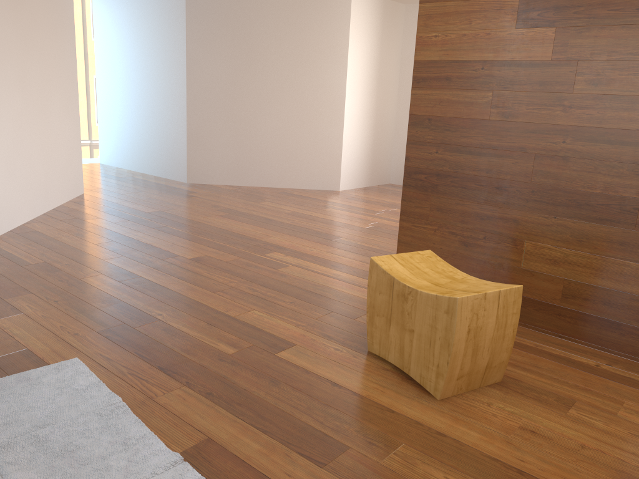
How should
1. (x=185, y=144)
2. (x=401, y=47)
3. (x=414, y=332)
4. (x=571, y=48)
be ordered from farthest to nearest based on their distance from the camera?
(x=401, y=47) → (x=185, y=144) → (x=571, y=48) → (x=414, y=332)

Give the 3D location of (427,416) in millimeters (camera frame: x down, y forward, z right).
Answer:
(638, 1990, 387)

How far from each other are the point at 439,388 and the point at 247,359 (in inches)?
31.6

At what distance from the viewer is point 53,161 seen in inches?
194

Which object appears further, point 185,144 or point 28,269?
point 185,144

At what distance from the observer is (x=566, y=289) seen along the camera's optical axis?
8.78 feet

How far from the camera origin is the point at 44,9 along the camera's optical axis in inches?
182

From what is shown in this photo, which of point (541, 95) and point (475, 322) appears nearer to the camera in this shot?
point (475, 322)

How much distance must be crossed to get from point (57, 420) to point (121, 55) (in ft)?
20.8

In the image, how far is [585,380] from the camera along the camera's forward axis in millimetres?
2324

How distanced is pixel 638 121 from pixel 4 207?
4053mm

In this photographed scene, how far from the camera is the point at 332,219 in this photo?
5104mm

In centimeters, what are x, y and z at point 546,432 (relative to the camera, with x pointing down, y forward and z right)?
(67, 193, 79)

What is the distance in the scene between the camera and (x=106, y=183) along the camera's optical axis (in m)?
6.34

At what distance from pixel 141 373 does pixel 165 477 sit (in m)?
0.67

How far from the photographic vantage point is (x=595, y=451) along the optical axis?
1841mm

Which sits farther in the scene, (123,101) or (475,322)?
(123,101)

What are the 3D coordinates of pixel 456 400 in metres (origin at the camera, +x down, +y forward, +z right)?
(0.61, 2.11, 0.52)

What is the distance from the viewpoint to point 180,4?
623 cm

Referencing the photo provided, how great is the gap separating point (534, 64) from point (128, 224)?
129 inches

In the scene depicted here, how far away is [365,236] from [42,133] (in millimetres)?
2850

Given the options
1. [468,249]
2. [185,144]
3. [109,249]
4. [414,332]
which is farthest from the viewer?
[185,144]

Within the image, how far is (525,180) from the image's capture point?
8.94 ft
